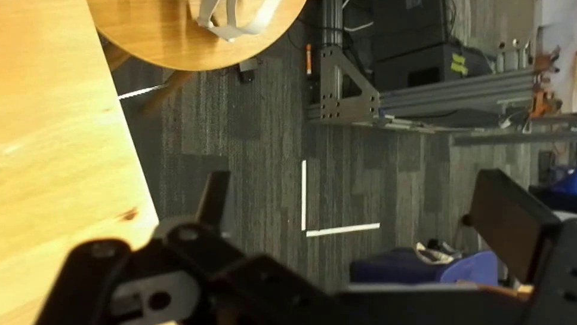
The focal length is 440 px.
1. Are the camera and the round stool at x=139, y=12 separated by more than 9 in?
Yes
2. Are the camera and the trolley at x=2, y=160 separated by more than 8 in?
Yes
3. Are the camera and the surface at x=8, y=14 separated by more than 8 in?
Yes
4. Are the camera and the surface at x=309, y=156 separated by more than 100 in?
No
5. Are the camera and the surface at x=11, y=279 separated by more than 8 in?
Yes
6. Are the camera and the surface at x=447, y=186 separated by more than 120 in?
No
